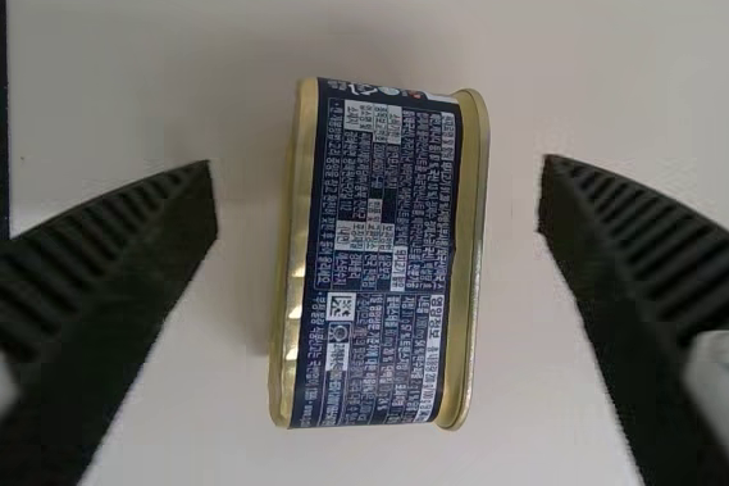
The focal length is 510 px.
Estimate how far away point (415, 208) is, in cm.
13.2
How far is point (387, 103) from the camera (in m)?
0.130
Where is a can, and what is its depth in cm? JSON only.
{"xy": [378, 255], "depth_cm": 12.8}
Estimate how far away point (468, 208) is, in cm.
13.6
